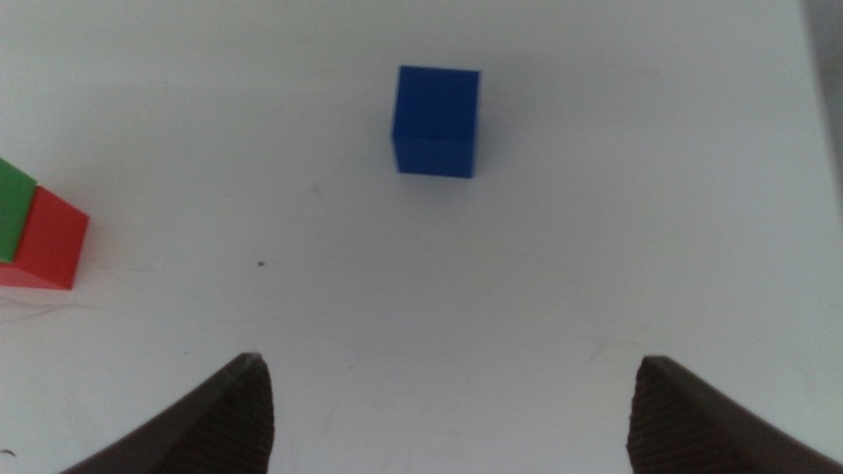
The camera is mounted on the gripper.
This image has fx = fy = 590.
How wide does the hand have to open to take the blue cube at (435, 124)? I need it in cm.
5.0 cm.
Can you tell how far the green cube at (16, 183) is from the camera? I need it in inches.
13.1 in.
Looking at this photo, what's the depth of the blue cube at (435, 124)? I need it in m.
0.364 m.
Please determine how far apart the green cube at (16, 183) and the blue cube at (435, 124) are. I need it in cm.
23.9 cm.
